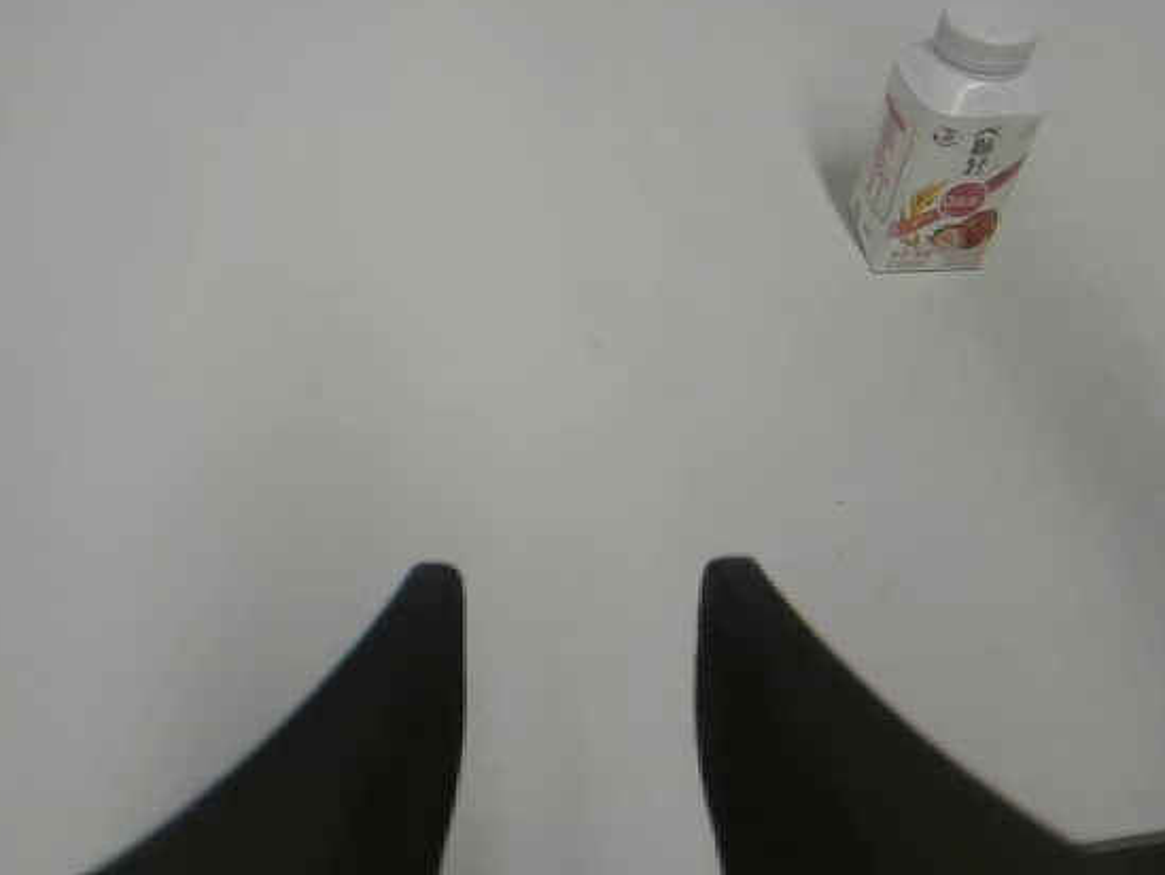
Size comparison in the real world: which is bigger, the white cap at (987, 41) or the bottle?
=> The bottle.
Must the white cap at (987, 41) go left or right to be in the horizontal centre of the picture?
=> Left.
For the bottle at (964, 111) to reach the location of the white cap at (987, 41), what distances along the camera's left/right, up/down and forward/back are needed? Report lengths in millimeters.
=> Right 6 mm, up 24 mm, back 6 mm.
